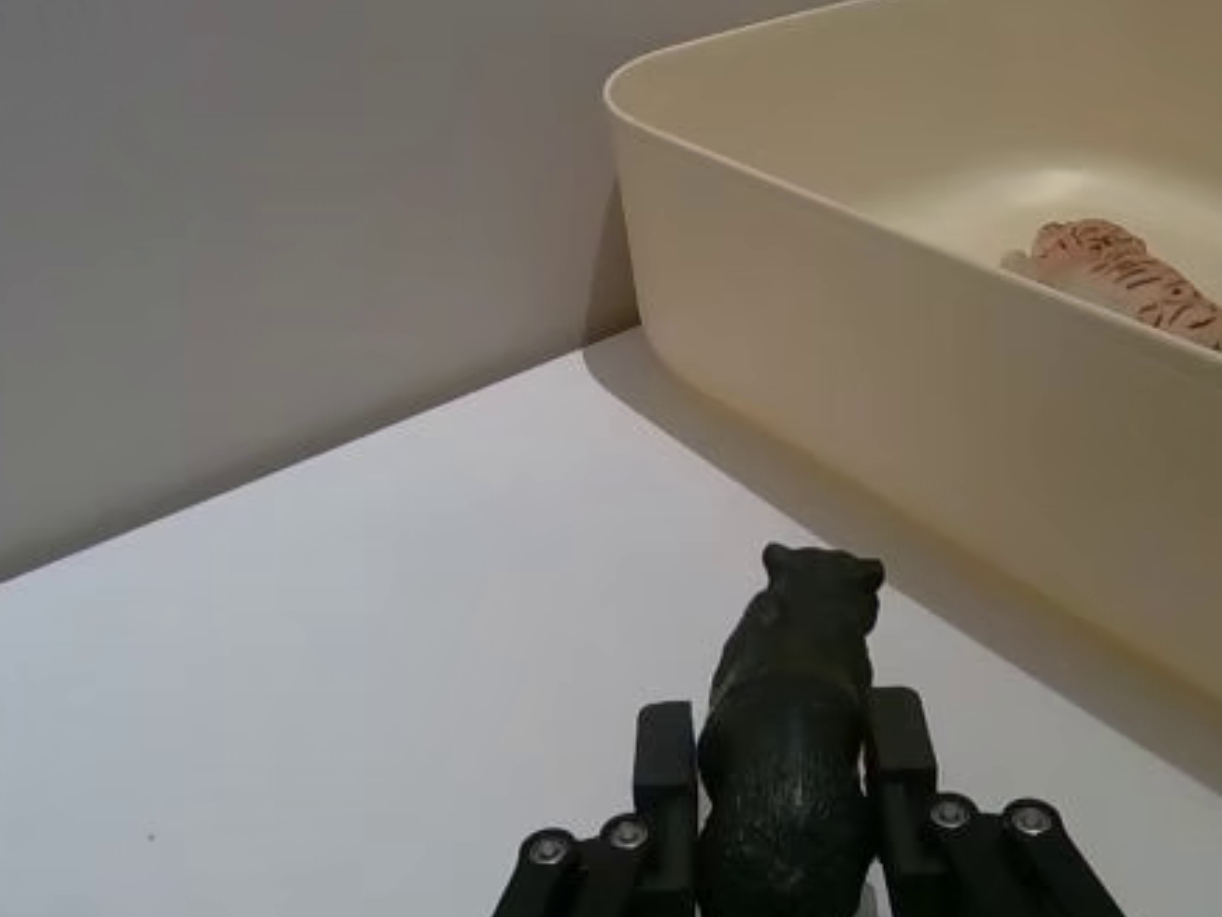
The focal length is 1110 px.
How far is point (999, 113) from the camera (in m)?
0.41
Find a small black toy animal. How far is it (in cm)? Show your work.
Location: (786, 752)
Edges: (698, 755), (864, 760)
Size in pixels = √((864 - 698)² + (760 - 755)²) = 166 px
Physical size ≈ 2.4 cm
Depth = focal length · physical size / size in pixels = 1110 · 2.4 / 166 = 16.0 cm
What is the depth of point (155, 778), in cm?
20.1
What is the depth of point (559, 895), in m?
0.15
